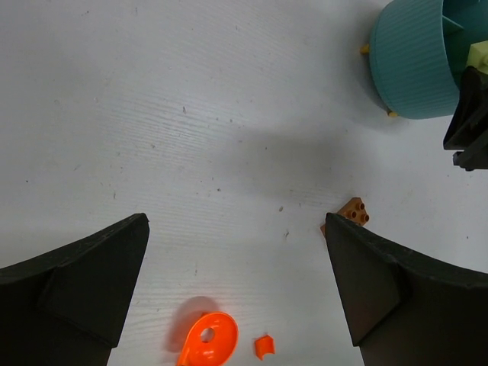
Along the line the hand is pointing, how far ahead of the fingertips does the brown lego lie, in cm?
10.6cm.
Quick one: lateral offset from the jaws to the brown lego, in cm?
Right by 12.6cm.
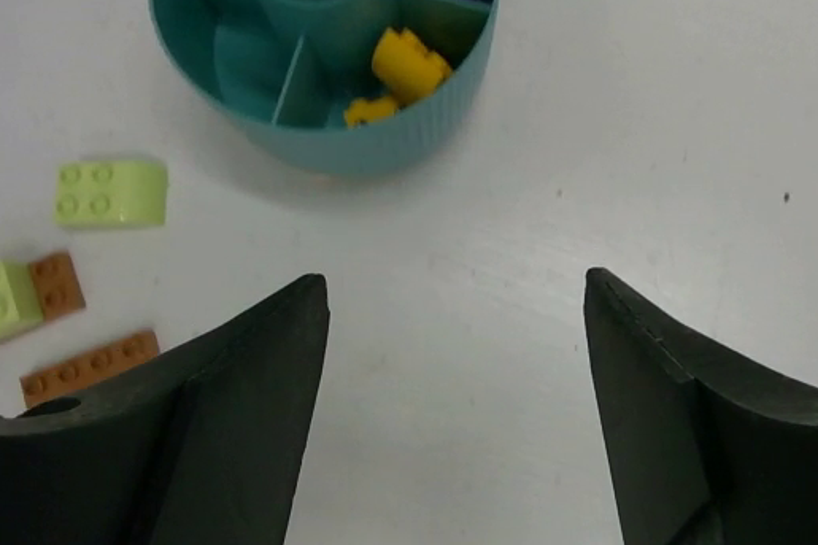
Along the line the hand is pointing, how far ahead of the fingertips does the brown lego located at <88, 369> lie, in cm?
5.5cm.
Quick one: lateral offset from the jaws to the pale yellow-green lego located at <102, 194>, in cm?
Left by 18.5cm.
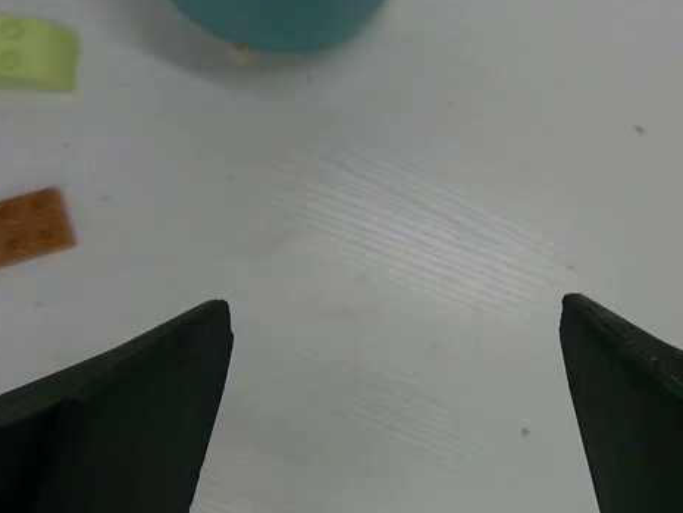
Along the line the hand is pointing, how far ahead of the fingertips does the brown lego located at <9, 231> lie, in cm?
10.8cm.
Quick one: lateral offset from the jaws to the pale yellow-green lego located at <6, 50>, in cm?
Left by 20.1cm.
